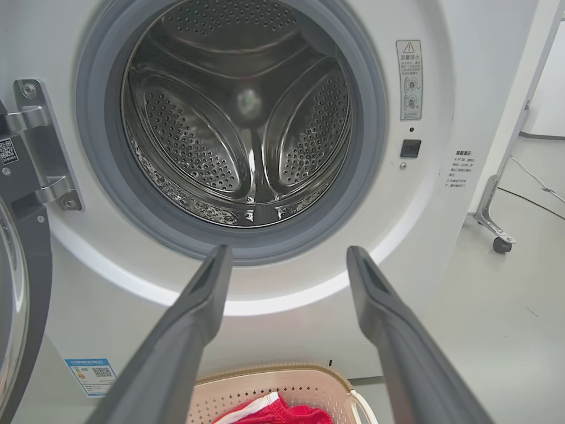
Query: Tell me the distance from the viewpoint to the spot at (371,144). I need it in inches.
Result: Around 12.5 inches.
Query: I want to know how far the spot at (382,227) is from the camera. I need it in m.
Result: Around 0.365 metres.
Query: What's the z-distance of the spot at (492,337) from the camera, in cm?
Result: Around 63.9 centimetres.
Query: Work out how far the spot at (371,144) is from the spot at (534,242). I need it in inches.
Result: Around 42.8 inches.
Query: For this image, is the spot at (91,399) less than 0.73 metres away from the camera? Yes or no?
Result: Yes.
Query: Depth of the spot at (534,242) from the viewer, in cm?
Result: Around 99.0 centimetres.
